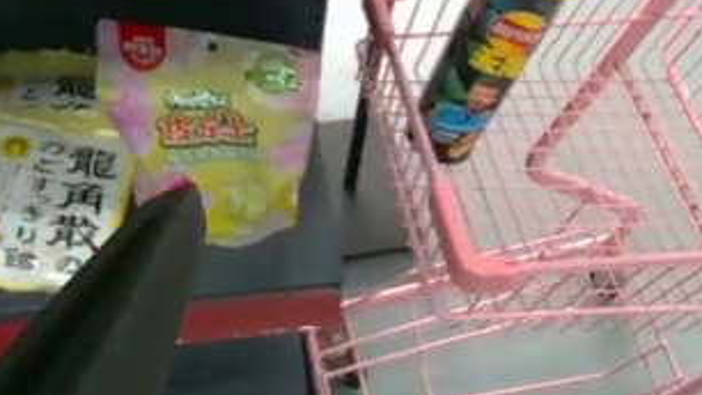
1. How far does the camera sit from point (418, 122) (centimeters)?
Roughly 55.3 centimeters from the viewpoint.
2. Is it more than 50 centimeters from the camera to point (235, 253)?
yep
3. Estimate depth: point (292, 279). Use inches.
It's 27.5 inches away.
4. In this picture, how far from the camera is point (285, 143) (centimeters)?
Around 62.8 centimeters.
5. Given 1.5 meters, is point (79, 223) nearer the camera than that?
yep
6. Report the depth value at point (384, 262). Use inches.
Looks like 52.0 inches.
